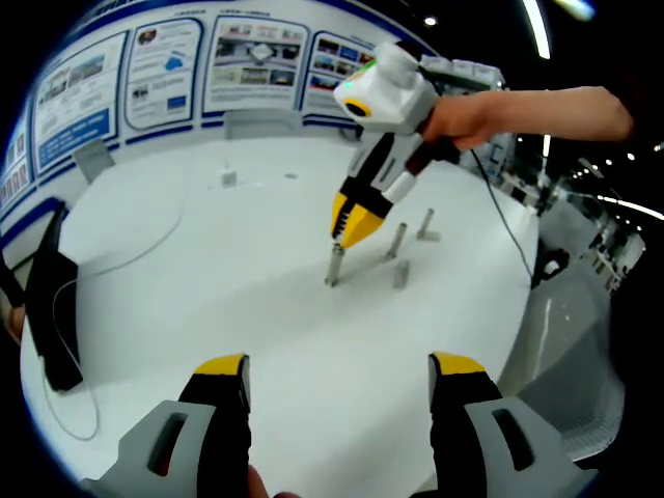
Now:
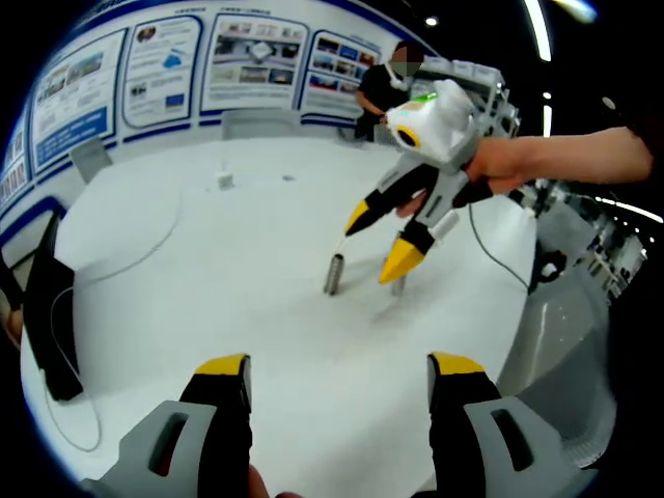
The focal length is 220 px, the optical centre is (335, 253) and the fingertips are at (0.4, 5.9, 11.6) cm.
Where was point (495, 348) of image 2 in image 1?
[497, 344]
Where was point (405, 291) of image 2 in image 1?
[407, 285]
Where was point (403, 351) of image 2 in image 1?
[405, 345]
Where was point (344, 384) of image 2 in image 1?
[346, 378]
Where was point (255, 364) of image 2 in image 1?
[255, 363]
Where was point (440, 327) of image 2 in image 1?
[442, 322]
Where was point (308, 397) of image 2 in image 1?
[309, 392]
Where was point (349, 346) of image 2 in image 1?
[350, 338]
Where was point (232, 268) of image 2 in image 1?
[234, 262]
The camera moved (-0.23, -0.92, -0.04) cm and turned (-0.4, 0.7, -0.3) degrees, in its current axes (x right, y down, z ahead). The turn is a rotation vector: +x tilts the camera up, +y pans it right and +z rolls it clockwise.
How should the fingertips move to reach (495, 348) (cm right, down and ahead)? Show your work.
Match in image 1: (497, 344)
Lens distortion: too large to triangulate
Depth by eye ≈ 23.5 cm
Right of the camera ≈ 23.2 cm
Down from the camera ≈ 13.6 cm
Offset = (right, down, depth) - fingertips = (23.2, 13.6, 23.5) - (0.4, 5.9, 11.6) = (22.8, 7.7, 11.9) cm
If I closed now, would that point be between the fingertips? no
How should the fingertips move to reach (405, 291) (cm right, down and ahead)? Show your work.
Match in image 1: (407, 285)
Lens distortion: small
With the camera's turn undone = (407, 285) rotated by (0.4, -0.7, 0.3) degrees = (404, 284)
Shift in y = 284 - 291 = -7 px, too small to triangulate
Depth by eye ≈ 30.0 cm
Right of the camera ≈ 10.0 cm
Down from the camera ≈ 5.3 cm
Offset = (right, down, depth) - fingertips = (10.0, 5.3, 30.0) - (0.4, 5.9, 11.6) = (9.6, -0.6, 18.4) cm
If I closed now, would that point be between the fingertips? no
